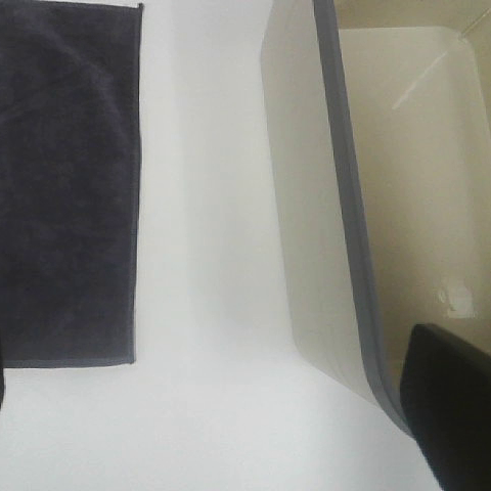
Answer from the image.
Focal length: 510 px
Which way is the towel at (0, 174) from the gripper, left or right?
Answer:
left
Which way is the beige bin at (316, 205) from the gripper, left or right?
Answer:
right
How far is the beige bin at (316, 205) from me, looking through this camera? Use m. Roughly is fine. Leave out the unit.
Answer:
0.34
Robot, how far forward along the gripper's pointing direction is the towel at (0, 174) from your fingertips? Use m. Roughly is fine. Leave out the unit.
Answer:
0.35
